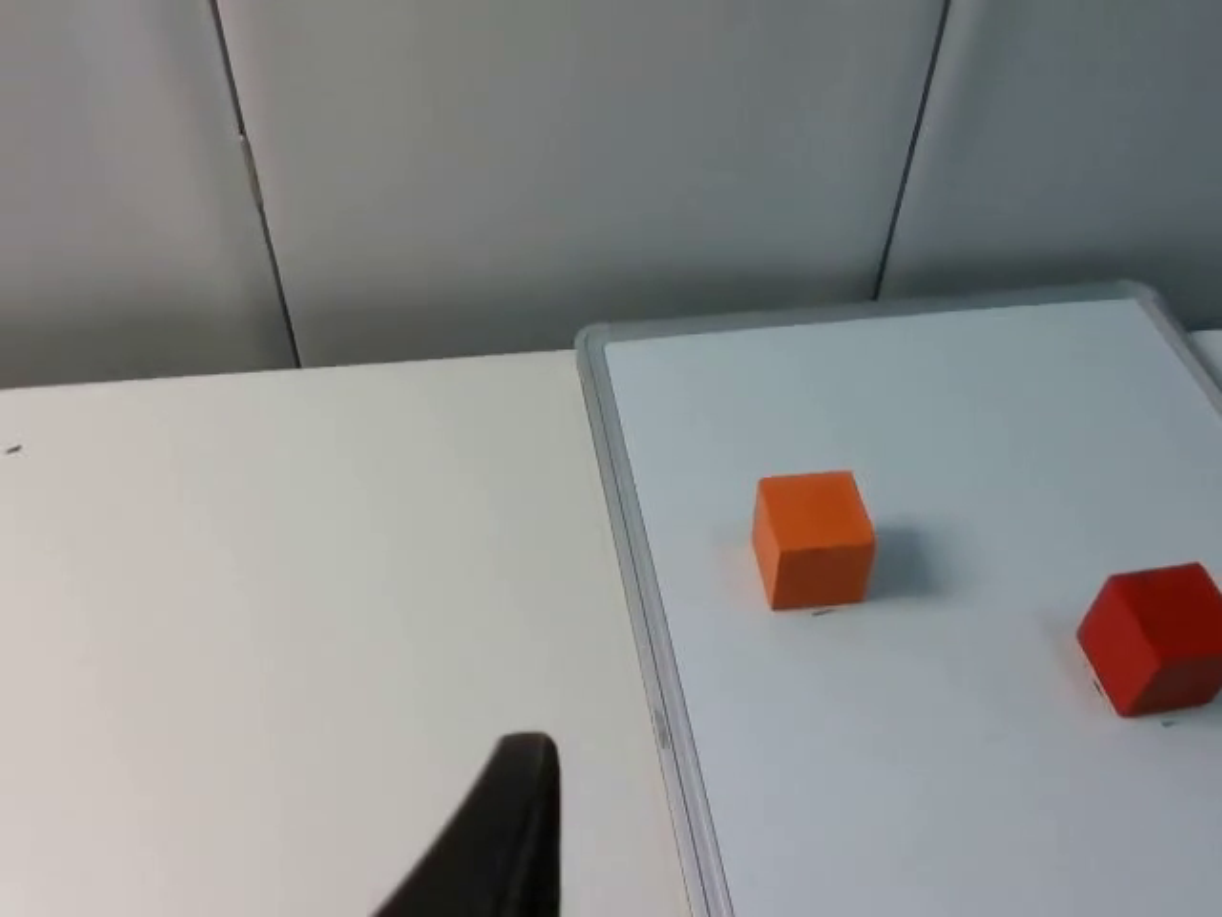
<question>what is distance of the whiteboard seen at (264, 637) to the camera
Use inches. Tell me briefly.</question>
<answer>Relative to the camera, the whiteboard seen at (264, 637) sits at a depth of 23.6 inches.</answer>
